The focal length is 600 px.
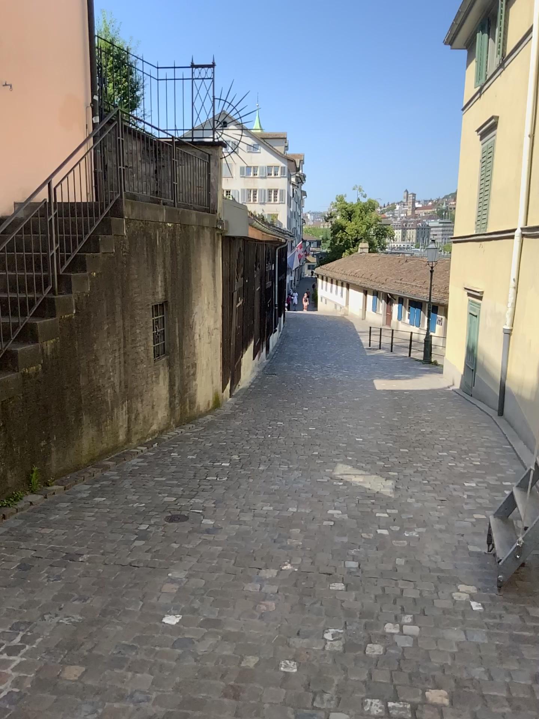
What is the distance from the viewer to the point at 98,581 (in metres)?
3.29

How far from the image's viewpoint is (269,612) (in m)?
2.97

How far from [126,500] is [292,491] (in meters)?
1.35

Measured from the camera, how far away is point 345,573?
3.44 metres

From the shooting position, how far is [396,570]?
11.5ft

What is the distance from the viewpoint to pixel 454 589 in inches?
128

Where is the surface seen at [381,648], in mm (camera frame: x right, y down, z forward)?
(493, 1292, 2656)

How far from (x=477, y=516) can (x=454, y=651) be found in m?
1.96

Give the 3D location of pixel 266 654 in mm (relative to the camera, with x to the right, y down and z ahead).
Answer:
(-17, 1289, 2600)

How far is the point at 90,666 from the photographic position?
250cm

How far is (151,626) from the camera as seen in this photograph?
111 inches

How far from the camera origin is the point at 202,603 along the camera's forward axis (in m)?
3.05

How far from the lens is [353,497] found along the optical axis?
485cm

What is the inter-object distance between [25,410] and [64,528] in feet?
3.71

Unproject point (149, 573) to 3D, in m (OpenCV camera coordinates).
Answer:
(-0.69, 1.23, 3.41)
